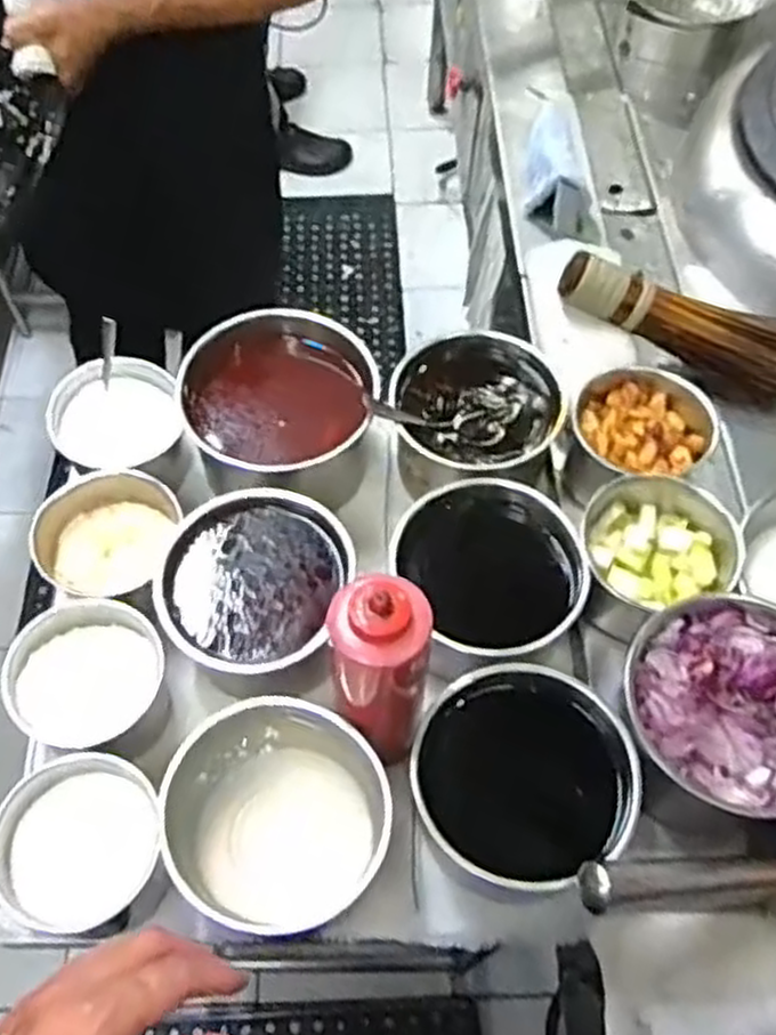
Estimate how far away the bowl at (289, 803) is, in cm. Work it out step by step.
Opposite edges: (275, 696), (275, 939)
True size ≈ 17.4 cm
Apparent size = 939 − 696 = 243 px
Focal length ≈ 880 px
Depth = focal length × true size ÷ apparent size = 880 × 17.4 ÷ 243 = 63.0 cm
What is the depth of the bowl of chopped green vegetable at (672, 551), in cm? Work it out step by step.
Opposite edges: (627, 476), (627, 645)
True size ≈ 14.3 cm
Apparent size = 645 − 476 = 169 px
Depth = focal length × true size ÷ apparent size = 880 × 14.3 ÷ 169 = 74.5 cm
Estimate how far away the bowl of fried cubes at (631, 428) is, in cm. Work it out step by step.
Opposite edges: (568, 436), (720, 436)
True size ≈ 14.0 cm
Apparent size = 720 − 568 = 152 px
Depth = focal length × true size ÷ apparent size = 880 × 14.0 ÷ 152 = 81.1 cm
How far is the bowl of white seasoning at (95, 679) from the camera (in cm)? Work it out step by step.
Opposite edges: (0, 679), (166, 679)
True size ≈ 13.5 cm
Apparent size = 166 − 0 = 166 px
Depth = focal length × true size ÷ apparent size = 880 × 13.5 ÷ 166 = 71.6 cm
